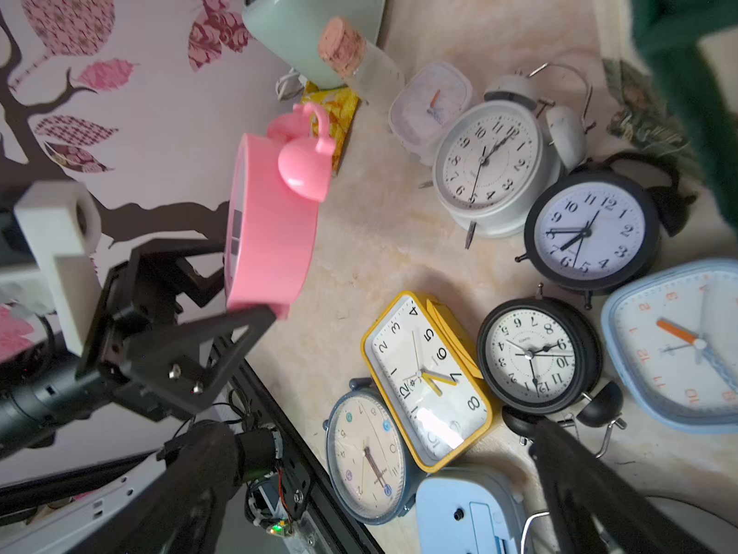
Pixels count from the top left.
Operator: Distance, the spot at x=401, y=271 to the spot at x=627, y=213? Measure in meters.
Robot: ~0.231 m.
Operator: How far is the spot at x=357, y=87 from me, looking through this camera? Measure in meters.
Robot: ~0.400 m.
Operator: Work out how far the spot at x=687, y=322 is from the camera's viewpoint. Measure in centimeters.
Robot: ~18.9 cm.
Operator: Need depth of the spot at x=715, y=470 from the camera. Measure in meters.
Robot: ~0.195 m.
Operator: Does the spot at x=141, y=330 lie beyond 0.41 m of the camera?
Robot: No.
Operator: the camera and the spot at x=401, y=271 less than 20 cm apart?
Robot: No.
